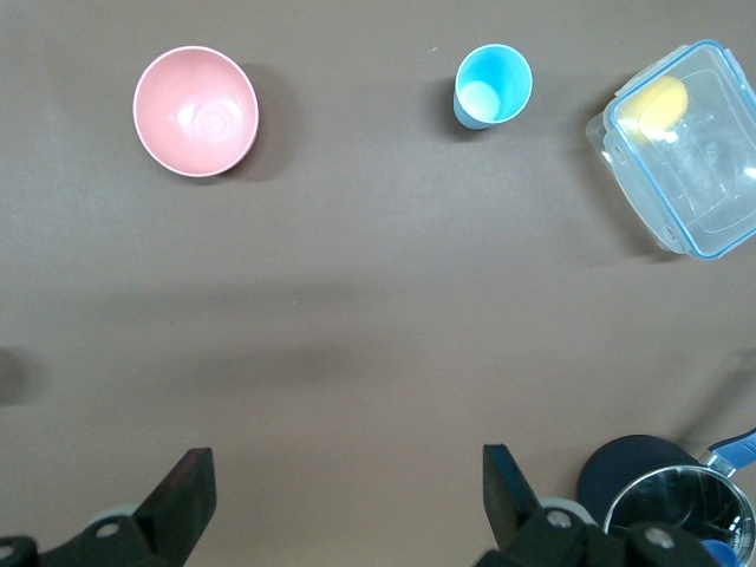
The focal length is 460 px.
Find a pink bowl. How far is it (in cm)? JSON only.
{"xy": [195, 112], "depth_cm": 52.5}
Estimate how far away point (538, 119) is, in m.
0.537
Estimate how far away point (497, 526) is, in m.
0.130
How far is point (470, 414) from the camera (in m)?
0.582
